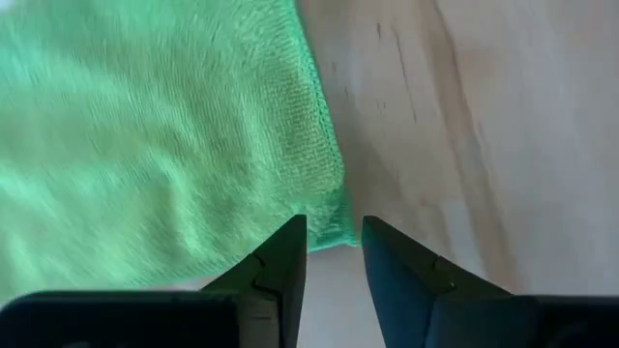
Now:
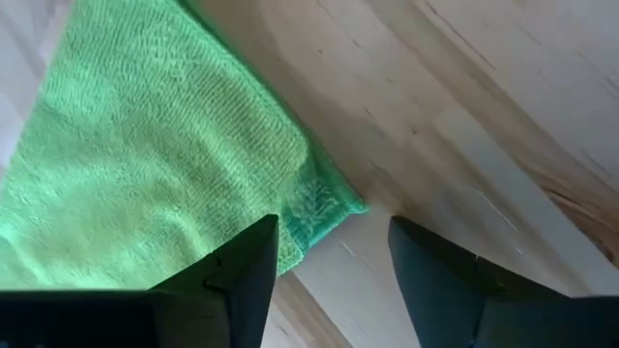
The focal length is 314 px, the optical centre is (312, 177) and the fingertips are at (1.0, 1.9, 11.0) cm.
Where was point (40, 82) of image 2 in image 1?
out of view
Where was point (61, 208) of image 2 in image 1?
[25, 92]
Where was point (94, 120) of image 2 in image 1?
[129, 35]
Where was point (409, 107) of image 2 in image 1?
[428, 185]
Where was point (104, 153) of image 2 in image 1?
[123, 72]
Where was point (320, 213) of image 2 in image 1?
[320, 231]
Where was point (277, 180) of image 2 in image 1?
[297, 187]
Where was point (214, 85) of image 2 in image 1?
[281, 80]
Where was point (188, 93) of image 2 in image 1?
[251, 71]
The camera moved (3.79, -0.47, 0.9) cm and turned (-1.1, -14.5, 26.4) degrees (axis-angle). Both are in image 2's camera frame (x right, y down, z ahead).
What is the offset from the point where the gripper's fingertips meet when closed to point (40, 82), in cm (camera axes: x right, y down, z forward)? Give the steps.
Same point in image 1: out of view, so can't triangulate
Depth by eye ≈ 16.4 cm
Right of the camera ≈ -14.4 cm
Down from the camera ≈ -5.0 cm
From the fingertips = (right, down, depth) − fingertips = (-14.4, -5.0, 16.4) − (1.0, 1.9, 11.0) = (-15.4, -6.9, 5.4) cm
Between the fingers? no
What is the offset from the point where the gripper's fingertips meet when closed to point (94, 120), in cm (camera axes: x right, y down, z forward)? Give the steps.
Same point in image 1: (129, 35)
Lens distortion: small
Corrected for the turn = (129, 35) rotated by (1.1, 14.5, -26.4) degrees = (182, 114)
Shift in x = 182 − 94 = 88 px
Pixels from centre = 182 − 312 = -130 px
Depth = (focal length × move right − pixels from centre × move ahead) / shift = (314 × 3.79 − (-130) × 0.9) / 88 = (1190.06 − (-117)) / 88 = 1307.06 / 88 = 14.9 cm
Right of the camera ≈ -10.5 cm
Down from the camera ≈ -2.8 cm
From the fingertips = (right, down, depth) − fingertips = (-10.5, -2.8, 14.9) − (1.0, 1.9, 11.0) = (-11.5, -4.7, 3.9) cm
Between the fingers? no
